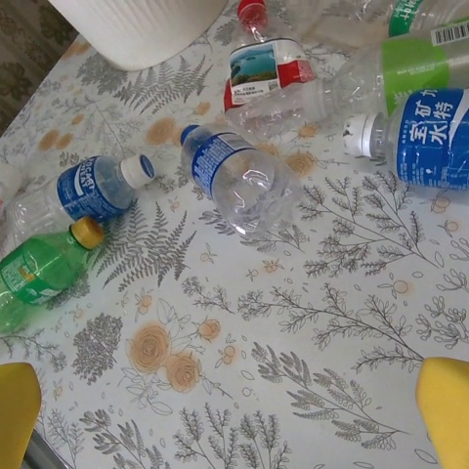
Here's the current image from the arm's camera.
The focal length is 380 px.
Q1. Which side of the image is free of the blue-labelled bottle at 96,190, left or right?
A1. right

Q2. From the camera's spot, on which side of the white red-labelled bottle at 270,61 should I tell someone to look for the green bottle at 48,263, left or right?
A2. left

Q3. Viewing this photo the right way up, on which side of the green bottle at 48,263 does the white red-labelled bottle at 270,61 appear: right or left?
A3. right

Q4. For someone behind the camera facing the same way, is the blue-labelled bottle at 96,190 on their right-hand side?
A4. no

